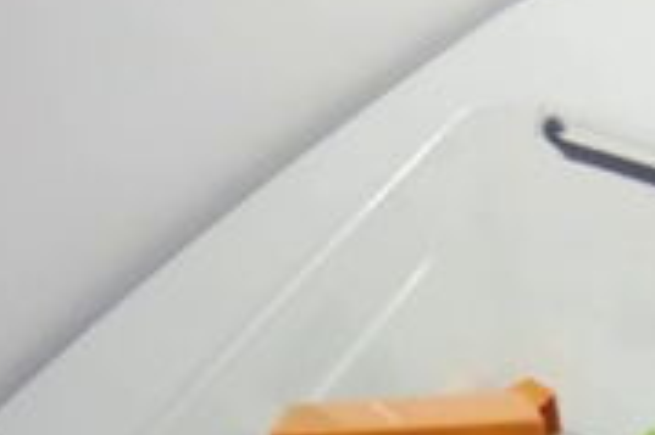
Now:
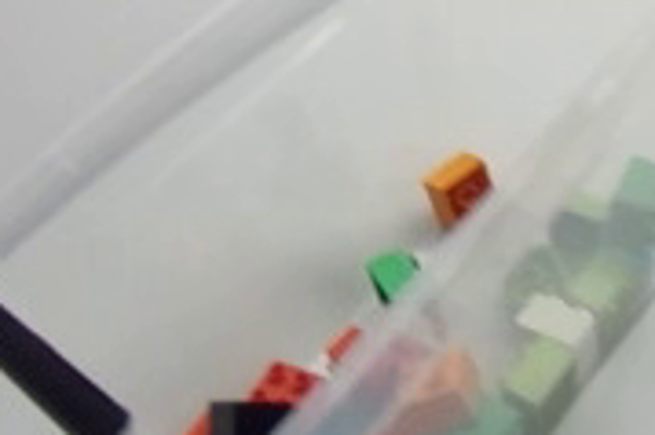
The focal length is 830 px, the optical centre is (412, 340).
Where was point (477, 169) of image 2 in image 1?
[546, 399]
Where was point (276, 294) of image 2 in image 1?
out of view
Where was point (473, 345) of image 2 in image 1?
out of view
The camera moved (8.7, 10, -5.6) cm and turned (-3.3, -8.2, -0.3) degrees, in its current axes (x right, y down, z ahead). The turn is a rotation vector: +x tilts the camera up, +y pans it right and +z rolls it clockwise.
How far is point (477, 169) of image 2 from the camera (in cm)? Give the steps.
In image 1: (546, 399)
Lens distortion: small
Corrected for the turn = (546, 399) rotated by (3.3, 8.2, 0.3) degrees = (671, 353)
Shift in x = 671 - 477 = 194 px
Pixels from centre = 671 - 412 = 259 px
Depth = (focal length * move right - pixels from centre * move ahead) / shift = (830 * 8.7 - 259 * (-5.6)) / 194 = (7221 - (-1450.4)) / 194 = 8671.4 / 194 = 44.7 cm
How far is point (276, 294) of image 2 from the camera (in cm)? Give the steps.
In image 1: out of view, so can't triangulate
Depth by eye ≈ 40.0 cm
